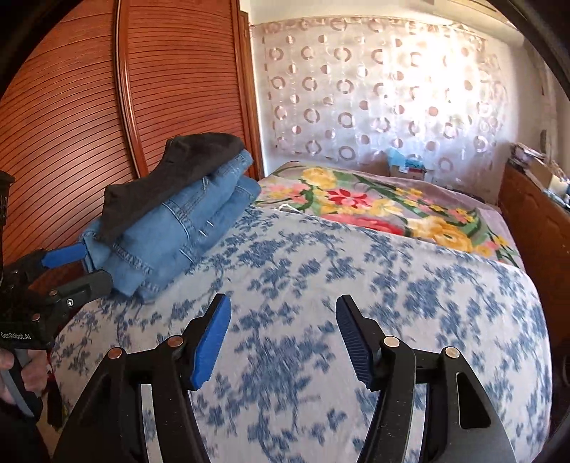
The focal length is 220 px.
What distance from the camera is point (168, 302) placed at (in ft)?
0.89

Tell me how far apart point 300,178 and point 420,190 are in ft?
2.24

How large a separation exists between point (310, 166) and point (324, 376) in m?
1.27

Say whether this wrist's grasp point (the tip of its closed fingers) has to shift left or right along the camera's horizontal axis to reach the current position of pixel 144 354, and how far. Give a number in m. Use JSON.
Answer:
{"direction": "left", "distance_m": 0.056}

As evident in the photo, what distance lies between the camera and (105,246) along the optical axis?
23.8 centimetres

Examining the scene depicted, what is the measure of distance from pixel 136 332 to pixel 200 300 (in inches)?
4.15

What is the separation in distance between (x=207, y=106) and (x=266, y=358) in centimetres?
105.3

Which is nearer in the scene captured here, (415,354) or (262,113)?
(415,354)

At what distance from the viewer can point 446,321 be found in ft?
0.66

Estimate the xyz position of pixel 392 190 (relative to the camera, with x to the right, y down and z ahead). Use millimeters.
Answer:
(588, -284, 1056)

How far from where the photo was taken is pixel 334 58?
132.0 centimetres

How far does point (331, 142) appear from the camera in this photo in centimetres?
181.8

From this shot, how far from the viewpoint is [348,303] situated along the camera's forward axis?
0.335 ft

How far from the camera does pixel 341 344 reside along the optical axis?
0.687 ft

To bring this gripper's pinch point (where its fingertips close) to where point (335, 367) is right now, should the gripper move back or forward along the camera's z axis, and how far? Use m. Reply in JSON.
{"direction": "forward", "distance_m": 0.061}

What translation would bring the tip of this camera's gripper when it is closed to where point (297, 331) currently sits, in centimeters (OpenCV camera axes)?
(1.4, 6.0, 10.0)

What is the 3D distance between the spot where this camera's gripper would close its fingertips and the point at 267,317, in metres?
0.13

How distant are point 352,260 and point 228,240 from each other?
20.6cm

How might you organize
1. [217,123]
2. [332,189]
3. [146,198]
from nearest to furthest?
1. [146,198]
2. [217,123]
3. [332,189]

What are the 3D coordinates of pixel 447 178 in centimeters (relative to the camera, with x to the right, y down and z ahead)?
(140.9, -55.3, 143.7)

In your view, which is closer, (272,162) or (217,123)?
(217,123)

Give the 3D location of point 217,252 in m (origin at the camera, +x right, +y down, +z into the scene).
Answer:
(-0.106, 0.016, 0.349)

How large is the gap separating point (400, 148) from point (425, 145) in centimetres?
23.4

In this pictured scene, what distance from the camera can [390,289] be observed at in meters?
0.26

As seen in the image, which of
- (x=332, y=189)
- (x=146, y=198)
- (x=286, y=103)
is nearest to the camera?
(x=146, y=198)

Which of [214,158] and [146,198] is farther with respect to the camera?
[214,158]

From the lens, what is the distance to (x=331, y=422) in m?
0.15
